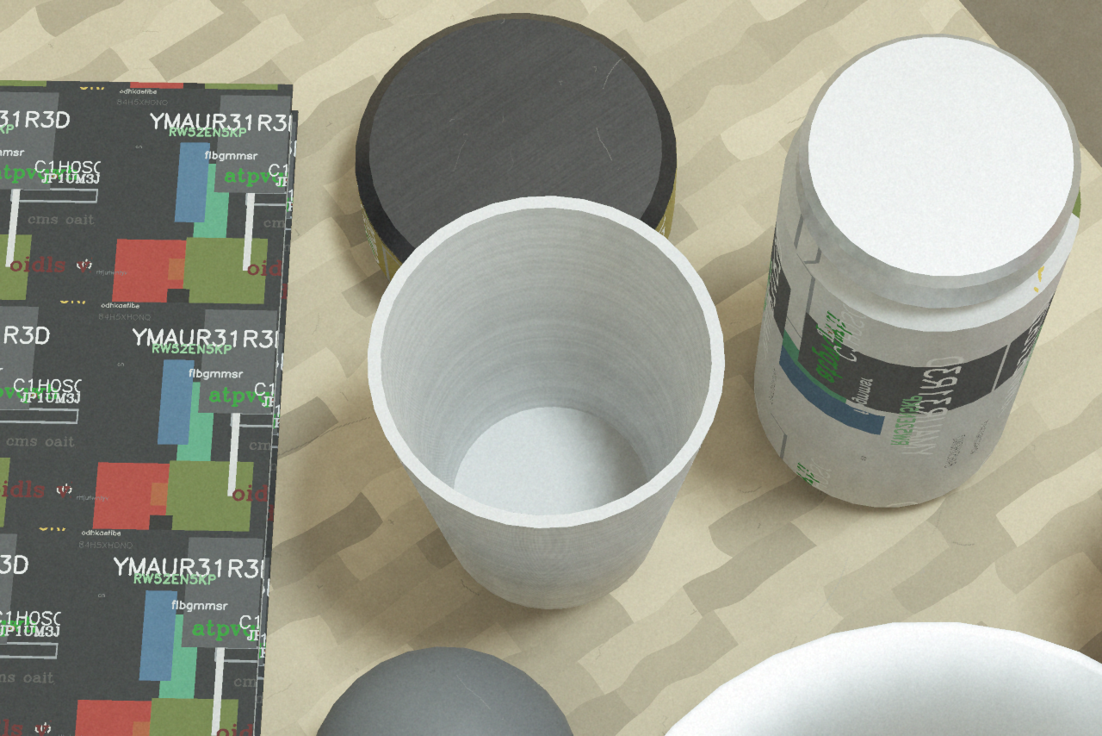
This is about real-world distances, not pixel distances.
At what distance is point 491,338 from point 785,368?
7.5 centimetres

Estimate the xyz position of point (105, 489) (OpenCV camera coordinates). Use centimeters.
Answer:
(-11.5, 3.1, 75.3)

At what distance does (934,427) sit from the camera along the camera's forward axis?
706mm

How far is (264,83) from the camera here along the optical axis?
2.672 feet

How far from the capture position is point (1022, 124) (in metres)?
0.645

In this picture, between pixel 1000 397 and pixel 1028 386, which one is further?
pixel 1028 386

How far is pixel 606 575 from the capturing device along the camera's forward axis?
0.729 m

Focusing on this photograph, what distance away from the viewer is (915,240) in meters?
0.635

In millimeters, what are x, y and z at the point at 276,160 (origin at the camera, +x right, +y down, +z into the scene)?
(-74, -56, 787)

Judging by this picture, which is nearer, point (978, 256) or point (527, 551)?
point (978, 256)

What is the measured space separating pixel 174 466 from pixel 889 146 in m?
0.218

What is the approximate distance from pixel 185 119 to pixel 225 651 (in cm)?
15.0

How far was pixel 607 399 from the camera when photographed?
761 mm

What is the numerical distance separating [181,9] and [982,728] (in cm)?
30.0

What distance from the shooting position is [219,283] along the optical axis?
2.539 ft

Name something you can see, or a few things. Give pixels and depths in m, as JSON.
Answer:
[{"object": "jar", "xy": [913, 266], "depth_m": 0.633}, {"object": "can", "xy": [510, 130], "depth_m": 0.769}]

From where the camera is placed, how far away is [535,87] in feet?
2.539

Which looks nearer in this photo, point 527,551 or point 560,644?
point 527,551
